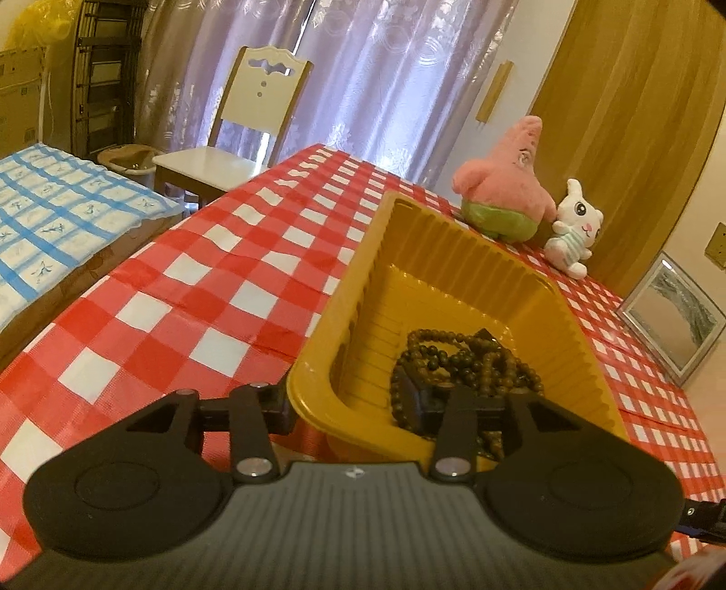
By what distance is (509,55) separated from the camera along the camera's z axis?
0.836 m

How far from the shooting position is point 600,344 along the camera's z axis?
1.321ft

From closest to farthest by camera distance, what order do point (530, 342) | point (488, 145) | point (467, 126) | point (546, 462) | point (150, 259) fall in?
point (546, 462) → point (150, 259) → point (530, 342) → point (488, 145) → point (467, 126)

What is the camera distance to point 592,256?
65.5 centimetres

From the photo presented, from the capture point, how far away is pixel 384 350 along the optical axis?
0.768 ft

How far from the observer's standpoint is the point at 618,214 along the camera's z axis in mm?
590

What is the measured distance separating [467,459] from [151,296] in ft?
0.650

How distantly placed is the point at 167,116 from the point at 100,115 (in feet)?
1.440

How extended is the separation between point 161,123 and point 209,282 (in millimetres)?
1851

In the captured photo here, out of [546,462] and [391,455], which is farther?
[391,455]

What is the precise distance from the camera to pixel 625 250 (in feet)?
2.055

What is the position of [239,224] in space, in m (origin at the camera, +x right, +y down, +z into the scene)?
(-0.104, -0.056, 0.290)

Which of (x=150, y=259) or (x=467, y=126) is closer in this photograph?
(x=150, y=259)

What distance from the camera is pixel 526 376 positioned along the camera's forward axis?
0.222 meters

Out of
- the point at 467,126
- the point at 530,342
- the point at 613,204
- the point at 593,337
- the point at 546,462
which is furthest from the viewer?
the point at 467,126

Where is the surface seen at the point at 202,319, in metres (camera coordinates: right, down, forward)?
(-0.092, 0.020, 0.190)

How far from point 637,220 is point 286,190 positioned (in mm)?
784

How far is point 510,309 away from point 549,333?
59 millimetres

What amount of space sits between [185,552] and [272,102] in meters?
1.533

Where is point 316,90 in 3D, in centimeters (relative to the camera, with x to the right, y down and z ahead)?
(-16.6, -87.6, 132.3)

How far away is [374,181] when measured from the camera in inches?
22.00

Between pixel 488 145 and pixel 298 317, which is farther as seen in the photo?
pixel 488 145

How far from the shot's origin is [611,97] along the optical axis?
46.5 cm
